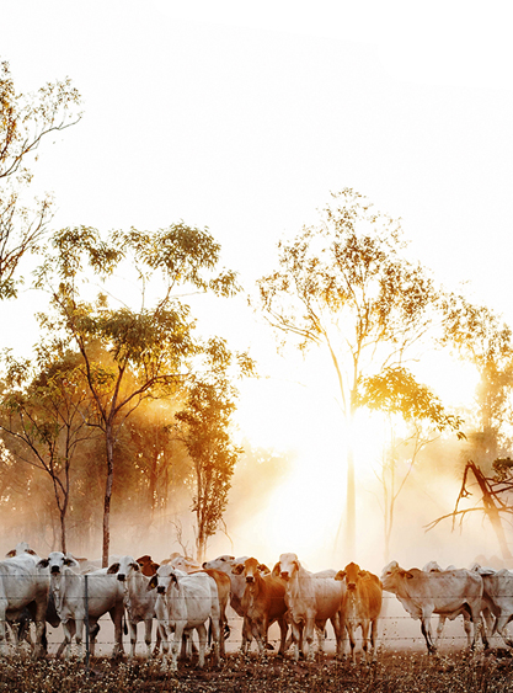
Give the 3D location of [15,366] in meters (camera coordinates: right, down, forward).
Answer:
(-7.59, 0.62, 29.89)

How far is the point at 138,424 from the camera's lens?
54.6m

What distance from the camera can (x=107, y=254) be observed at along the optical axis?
28.1m

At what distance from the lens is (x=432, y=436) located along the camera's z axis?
186 feet

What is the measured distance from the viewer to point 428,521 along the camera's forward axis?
218 ft

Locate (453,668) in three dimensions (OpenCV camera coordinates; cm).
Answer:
(336, 549, 1670)

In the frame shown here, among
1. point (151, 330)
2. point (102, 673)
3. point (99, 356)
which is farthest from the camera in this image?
point (99, 356)

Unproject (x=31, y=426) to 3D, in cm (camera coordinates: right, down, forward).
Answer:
(-841, 298, 3561)

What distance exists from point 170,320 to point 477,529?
145ft

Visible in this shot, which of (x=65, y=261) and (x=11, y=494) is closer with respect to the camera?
(x=65, y=261)

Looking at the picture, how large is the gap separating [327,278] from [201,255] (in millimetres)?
6025

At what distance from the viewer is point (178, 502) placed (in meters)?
78.0

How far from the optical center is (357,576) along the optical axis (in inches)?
804

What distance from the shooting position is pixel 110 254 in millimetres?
28110

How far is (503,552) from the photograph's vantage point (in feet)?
121

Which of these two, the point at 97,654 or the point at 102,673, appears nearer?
the point at 102,673

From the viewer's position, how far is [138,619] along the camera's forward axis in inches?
784

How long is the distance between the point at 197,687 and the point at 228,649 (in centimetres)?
1165

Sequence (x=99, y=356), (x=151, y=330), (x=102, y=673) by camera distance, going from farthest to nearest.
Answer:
(x=99, y=356), (x=151, y=330), (x=102, y=673)

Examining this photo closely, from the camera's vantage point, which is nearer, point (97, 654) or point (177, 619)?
point (177, 619)

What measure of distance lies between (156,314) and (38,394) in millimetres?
5540

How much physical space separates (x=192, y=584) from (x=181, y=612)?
0.74m

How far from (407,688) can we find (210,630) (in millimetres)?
5461
